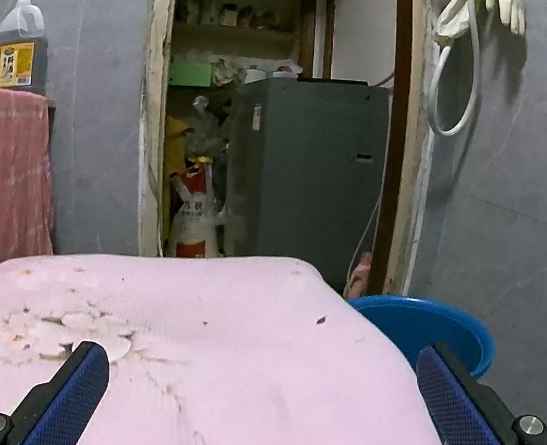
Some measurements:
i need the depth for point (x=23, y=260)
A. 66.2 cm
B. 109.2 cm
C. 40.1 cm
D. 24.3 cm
C
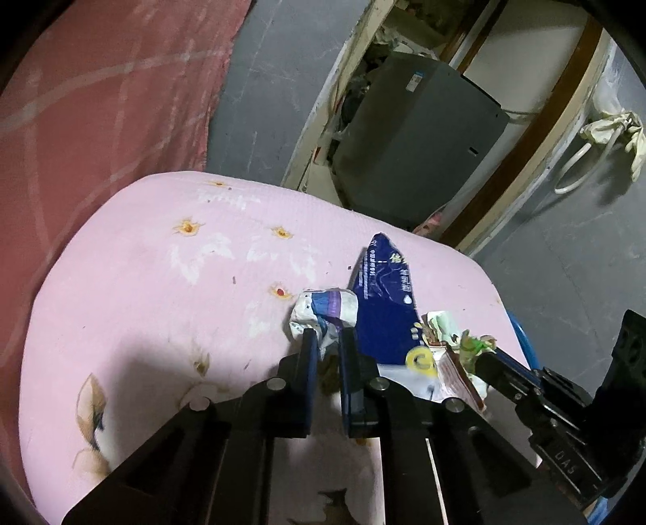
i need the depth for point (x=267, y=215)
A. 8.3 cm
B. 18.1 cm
B
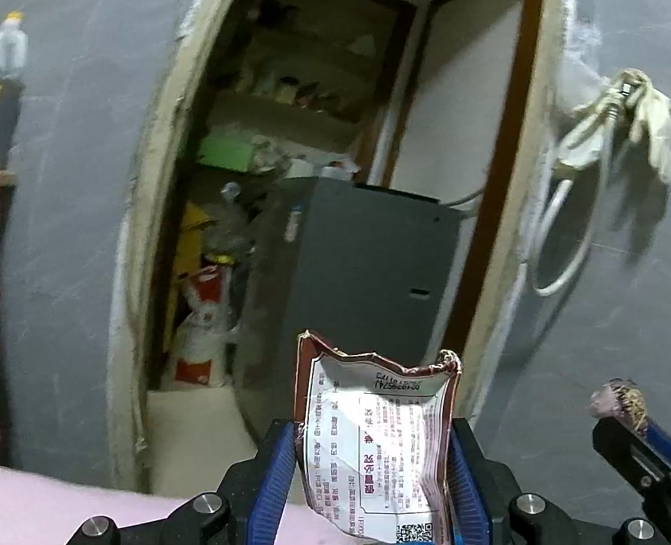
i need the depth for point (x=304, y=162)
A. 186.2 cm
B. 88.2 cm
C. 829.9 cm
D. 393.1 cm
A
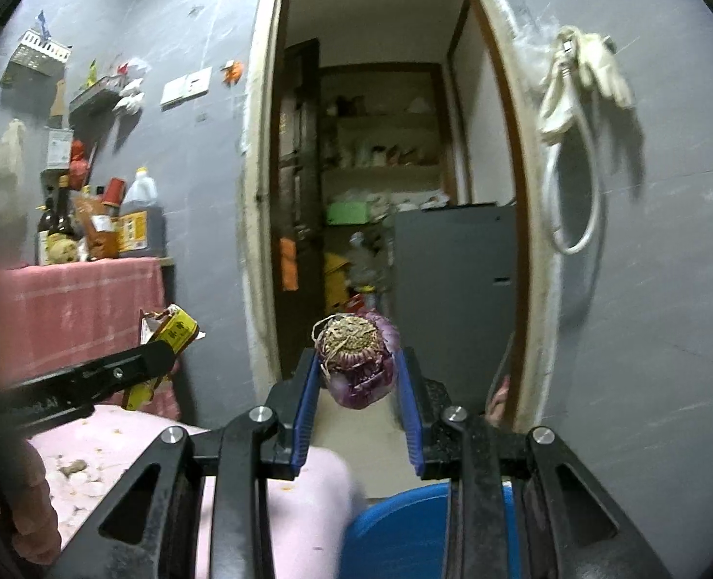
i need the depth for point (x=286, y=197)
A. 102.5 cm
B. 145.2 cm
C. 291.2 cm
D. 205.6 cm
B
